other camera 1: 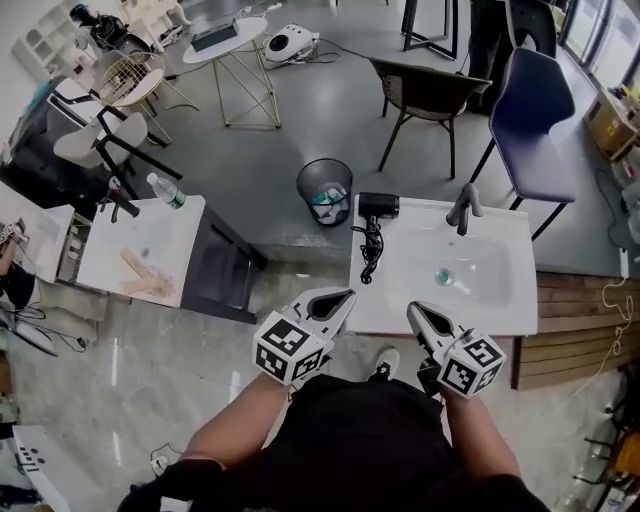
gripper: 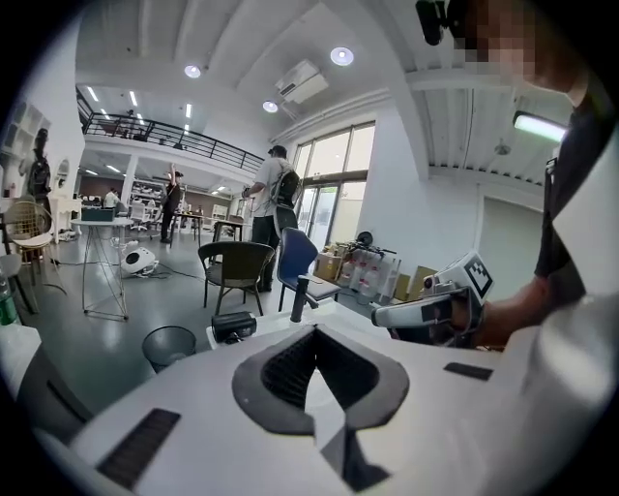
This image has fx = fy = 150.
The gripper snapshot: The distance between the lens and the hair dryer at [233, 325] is 0.33 meters.
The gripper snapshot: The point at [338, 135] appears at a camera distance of 3.90 meters.
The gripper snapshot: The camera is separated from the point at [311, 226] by 4.42 meters.
